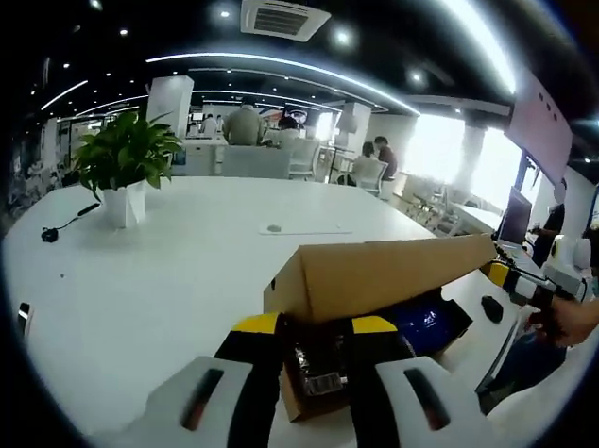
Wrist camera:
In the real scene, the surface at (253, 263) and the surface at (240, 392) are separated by 15.3 in, point to point.
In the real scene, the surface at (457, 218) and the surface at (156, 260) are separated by 109.5 in, point to point.
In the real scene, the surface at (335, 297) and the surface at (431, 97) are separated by 212.5 in, point to point.
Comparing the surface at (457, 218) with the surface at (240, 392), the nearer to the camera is the surface at (240, 392).
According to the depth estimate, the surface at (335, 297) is 3.6 in from the camera.
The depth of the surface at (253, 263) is 16.6 in.
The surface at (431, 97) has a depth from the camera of 129.2 in.
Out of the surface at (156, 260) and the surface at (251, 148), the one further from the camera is the surface at (251, 148).
